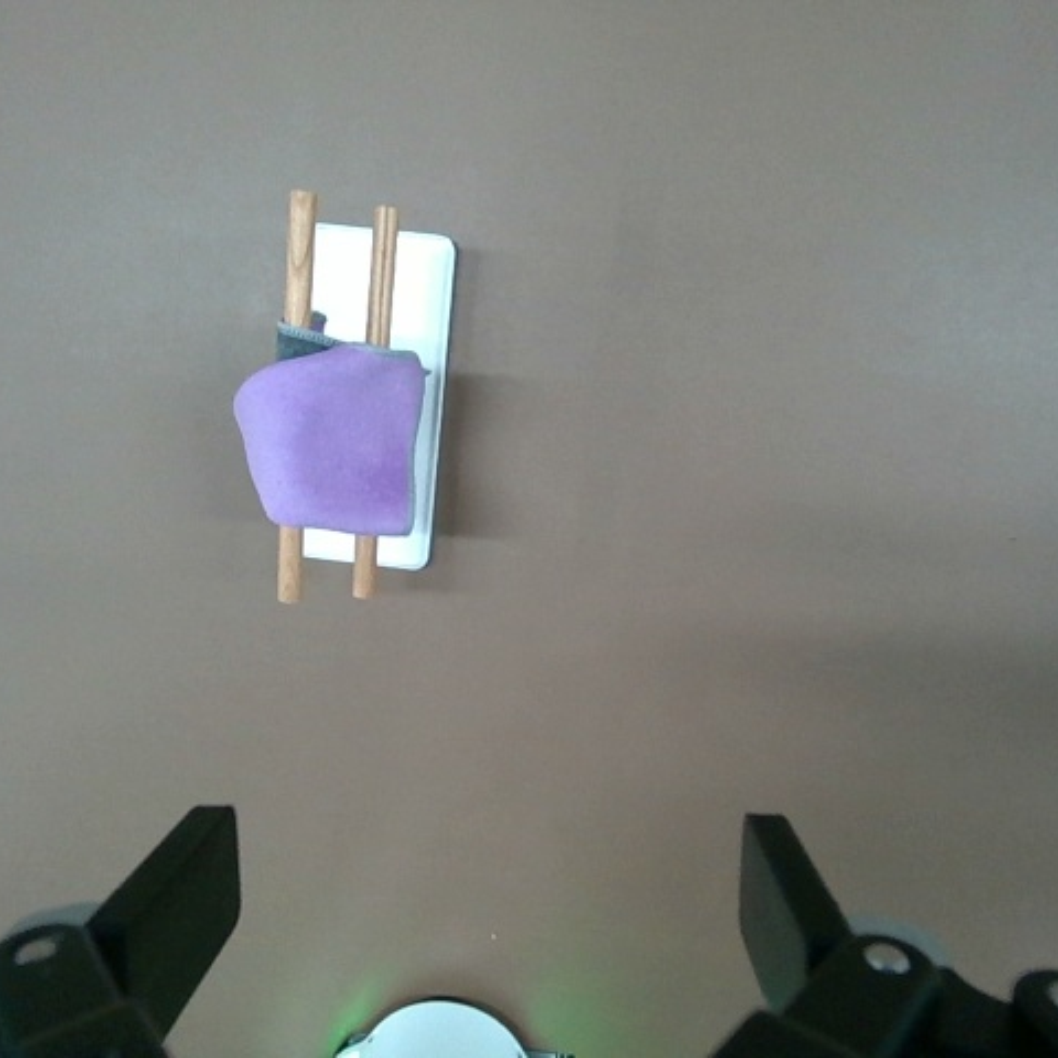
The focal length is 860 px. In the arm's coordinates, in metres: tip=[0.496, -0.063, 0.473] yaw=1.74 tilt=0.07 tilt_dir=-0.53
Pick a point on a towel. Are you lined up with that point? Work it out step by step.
Towel: at (331, 441)
Going straight down, the gripper lands at: (564, 529)
Gap right in the image ≈ -0.132 m
Gap up in the image ≈ 0.071 m
Image right, in the arm's axes = (cos(yaw), sin(yaw)) = (cos(1.74), sin(1.74)) = (-0.168, 0.986)
Image up, in the arm's axes = (-sin(yaw), cos(yaw)) = (-0.986, -0.168)
Move = gap right × image right + gap up × image up = -0.132 × (-0.168, 0.986) + 0.071 × (-0.986, -0.168) = (-0.048, -0.142) m
New position = tip + move = (0.496, -0.063) + (-0.048, -0.142) = (0.448, -0.205) m
Distance to move = √((-0.048)² + (-0.142)²) = 0.150 m
Lined up (within 0.02 m)? 0.150 ≥ 0.02, so no
